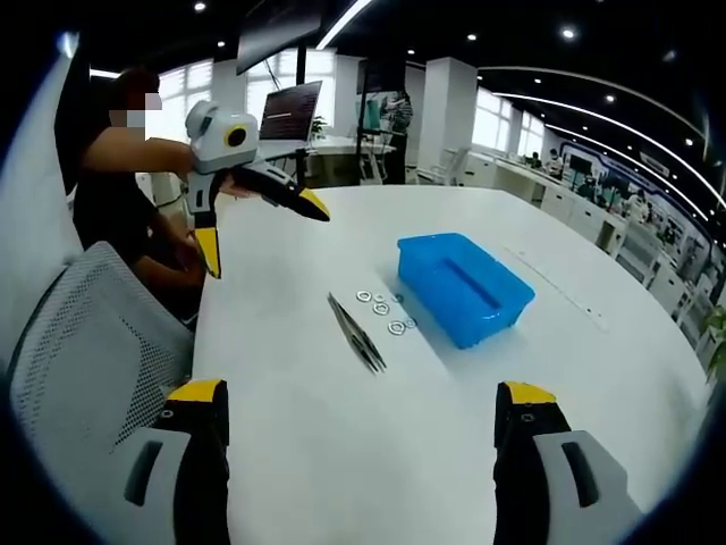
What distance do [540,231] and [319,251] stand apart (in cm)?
67.1

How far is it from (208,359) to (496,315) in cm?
30.3

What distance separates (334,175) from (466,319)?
9.272 ft

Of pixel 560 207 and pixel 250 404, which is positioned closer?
pixel 250 404

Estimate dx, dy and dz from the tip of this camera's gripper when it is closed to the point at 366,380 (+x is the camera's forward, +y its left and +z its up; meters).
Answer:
(0.083, 0.002, -0.035)

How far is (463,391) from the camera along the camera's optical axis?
0.200 meters

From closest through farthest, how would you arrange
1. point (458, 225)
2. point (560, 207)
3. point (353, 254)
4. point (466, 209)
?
point (353, 254)
point (458, 225)
point (466, 209)
point (560, 207)

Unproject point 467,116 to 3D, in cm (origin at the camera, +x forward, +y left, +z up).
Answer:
(325.5, -183.1, 285.2)

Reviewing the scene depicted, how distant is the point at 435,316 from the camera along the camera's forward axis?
281 mm

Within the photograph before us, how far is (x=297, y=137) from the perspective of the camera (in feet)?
2.281

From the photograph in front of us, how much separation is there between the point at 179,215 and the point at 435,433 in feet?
3.299

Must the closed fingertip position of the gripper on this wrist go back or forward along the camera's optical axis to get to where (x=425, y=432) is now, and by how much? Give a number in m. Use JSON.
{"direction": "forward", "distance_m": 0.041}

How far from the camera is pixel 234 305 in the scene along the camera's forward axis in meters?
0.271

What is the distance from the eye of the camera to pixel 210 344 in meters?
0.218

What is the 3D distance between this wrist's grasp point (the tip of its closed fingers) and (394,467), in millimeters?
89

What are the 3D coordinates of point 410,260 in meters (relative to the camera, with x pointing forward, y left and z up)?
(0.306, -0.059, 0.021)

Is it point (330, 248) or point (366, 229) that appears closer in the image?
point (330, 248)

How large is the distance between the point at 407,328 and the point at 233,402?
0.658 ft

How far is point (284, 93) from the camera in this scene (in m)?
0.684

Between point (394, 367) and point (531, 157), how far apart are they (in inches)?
236.30

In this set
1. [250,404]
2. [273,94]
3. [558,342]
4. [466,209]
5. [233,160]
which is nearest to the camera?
[250,404]

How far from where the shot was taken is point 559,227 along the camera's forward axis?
67.3 centimetres

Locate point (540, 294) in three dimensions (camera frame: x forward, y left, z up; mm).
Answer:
(331, -303, -30)

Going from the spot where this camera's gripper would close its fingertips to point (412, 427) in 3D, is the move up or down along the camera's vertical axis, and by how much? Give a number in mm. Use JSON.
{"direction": "down", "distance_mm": 65}

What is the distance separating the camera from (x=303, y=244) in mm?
404

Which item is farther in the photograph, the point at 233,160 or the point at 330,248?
the point at 330,248

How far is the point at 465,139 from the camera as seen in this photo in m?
3.510
